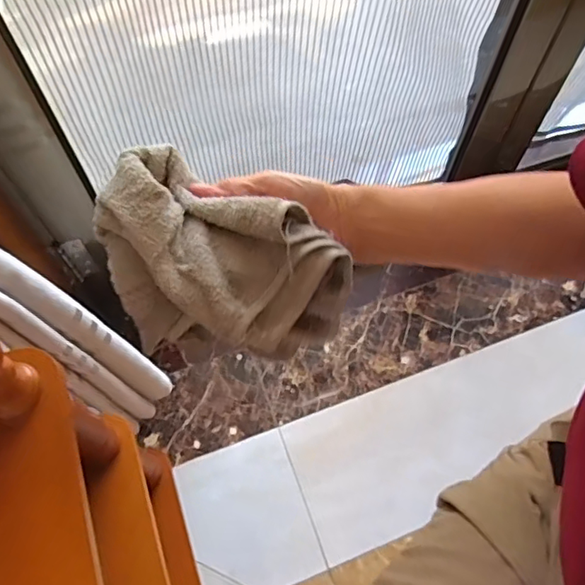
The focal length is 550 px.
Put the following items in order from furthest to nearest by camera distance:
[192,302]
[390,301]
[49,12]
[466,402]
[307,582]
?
1. [49,12]
2. [390,301]
3. [466,402]
4. [307,582]
5. [192,302]

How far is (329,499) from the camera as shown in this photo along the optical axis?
86.6 cm

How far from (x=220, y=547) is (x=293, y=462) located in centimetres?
16.3

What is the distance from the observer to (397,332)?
0.994 m

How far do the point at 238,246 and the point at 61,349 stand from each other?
10.85 inches

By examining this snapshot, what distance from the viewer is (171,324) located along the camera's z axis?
39.4cm

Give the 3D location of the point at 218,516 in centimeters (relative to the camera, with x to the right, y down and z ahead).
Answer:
(-11.1, 33.8, 84.5)

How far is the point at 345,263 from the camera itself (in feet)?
1.297

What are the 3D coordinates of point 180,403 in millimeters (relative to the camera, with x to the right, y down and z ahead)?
(-189, 188, 941)

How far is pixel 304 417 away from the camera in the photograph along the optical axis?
3.044ft

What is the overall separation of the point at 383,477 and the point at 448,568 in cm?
48.2

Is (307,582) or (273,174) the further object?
(307,582)

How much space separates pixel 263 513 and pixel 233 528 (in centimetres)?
4.9

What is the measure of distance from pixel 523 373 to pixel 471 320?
0.128m

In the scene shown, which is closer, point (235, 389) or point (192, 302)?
point (192, 302)

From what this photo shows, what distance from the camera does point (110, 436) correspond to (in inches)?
23.22

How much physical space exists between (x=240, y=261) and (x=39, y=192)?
19.57 inches

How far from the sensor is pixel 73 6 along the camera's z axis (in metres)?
1.441

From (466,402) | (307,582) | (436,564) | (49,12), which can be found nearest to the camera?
(436,564)

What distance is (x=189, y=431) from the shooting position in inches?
36.19

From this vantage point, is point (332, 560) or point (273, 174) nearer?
point (273, 174)

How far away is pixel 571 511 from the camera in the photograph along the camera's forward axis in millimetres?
308

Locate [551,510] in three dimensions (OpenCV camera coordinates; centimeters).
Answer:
(19.7, 16.6, 41.8)
